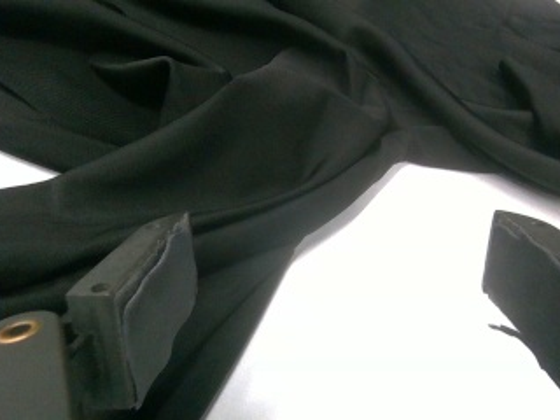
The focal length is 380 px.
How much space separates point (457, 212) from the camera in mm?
161

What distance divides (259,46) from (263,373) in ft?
0.477

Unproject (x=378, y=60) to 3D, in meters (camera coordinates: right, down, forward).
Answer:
(0.048, -0.073, 0.182)

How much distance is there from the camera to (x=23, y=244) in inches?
3.95

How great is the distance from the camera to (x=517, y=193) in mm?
173

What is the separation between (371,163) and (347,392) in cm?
8.5

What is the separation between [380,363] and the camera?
12.5 centimetres

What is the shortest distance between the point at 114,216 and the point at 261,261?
0.045 m

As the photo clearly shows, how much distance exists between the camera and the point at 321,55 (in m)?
0.181

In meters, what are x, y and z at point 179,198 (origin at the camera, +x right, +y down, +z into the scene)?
(-0.030, -0.003, 0.118)

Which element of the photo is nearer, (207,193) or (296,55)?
(207,193)

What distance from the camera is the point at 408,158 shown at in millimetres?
169

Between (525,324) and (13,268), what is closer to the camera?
(525,324)

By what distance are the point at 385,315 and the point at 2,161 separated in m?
0.145

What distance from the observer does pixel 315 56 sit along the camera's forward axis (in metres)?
0.182

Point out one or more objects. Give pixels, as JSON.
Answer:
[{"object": "black shorts", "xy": [300, 123]}]

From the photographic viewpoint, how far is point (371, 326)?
5.12 inches

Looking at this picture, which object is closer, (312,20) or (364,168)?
(364,168)
